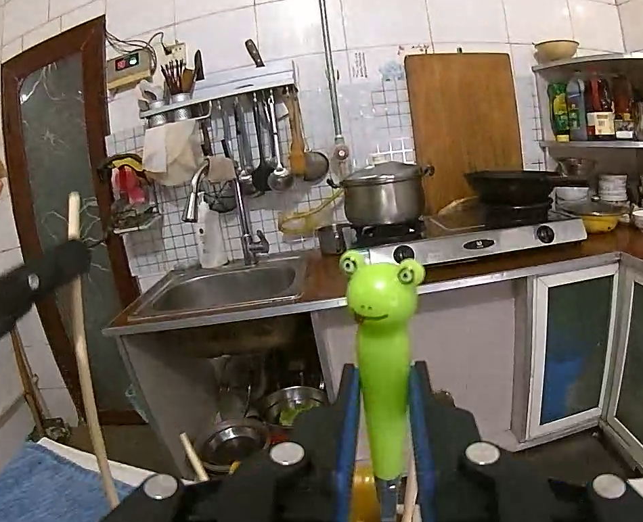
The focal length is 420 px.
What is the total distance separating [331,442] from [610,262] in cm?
123.1

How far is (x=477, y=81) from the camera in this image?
141.0 cm

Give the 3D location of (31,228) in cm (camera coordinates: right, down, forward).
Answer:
(-140.6, -15.7, 164.3)

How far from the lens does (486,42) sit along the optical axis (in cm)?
139.0

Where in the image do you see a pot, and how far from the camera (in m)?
(384, 200), 1.160 m

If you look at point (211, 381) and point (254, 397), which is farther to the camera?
point (211, 381)

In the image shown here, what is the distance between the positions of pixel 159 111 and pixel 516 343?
4.761 ft

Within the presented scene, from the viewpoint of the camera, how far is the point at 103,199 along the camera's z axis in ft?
5.214

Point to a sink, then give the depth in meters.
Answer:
(225, 288), 1.265 meters

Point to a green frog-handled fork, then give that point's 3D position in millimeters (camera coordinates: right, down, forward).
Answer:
[381, 356], at (16, 26, 111)

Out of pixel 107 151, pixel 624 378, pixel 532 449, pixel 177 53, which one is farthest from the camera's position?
pixel 107 151

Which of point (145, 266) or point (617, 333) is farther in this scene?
point (145, 266)

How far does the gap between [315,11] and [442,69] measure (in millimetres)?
535

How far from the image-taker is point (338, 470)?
7.3 cm

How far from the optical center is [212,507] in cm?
6.8

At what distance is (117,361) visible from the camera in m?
1.813

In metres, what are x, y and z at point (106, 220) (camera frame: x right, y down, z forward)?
(-0.926, -0.171, 1.611)

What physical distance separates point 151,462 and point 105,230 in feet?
3.298

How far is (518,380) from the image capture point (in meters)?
1.156

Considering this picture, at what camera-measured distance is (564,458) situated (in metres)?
1.122
